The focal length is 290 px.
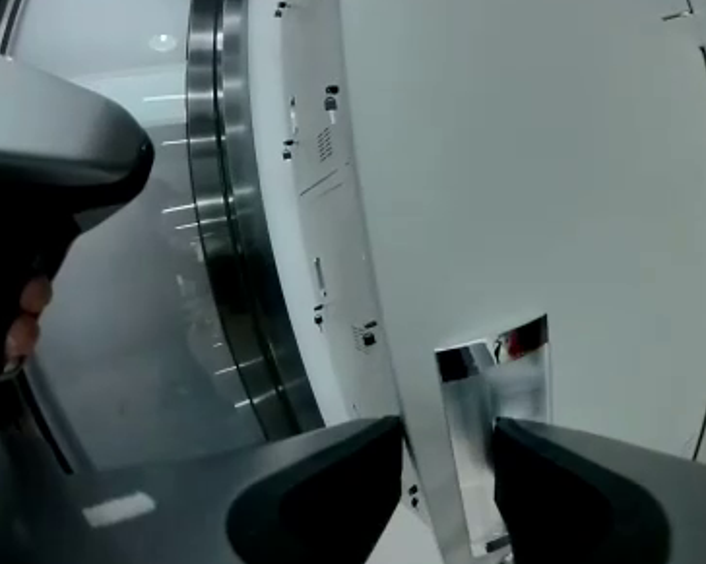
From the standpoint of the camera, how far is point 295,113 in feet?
2.46

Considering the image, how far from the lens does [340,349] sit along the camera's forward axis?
0.83 m

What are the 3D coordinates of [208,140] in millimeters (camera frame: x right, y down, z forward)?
(-442, -401, 831)

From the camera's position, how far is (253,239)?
2.709 feet

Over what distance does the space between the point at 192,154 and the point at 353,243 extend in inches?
23.89

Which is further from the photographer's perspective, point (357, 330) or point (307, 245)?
point (307, 245)

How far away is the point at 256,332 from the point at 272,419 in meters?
0.30

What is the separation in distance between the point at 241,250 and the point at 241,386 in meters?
0.46

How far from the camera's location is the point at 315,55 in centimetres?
59.7

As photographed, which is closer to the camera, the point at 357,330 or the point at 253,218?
the point at 357,330

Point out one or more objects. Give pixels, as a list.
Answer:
- door (513,173)
- shiny handle plate (493,409)

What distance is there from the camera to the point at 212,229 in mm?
892

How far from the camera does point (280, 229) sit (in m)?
0.85

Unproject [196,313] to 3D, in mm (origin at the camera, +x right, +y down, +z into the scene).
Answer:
(-500, 96, 949)

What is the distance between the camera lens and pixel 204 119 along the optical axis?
32.24 inches

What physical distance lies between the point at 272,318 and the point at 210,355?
11.79 inches

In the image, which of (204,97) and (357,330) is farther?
(204,97)

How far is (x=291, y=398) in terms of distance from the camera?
88.2cm
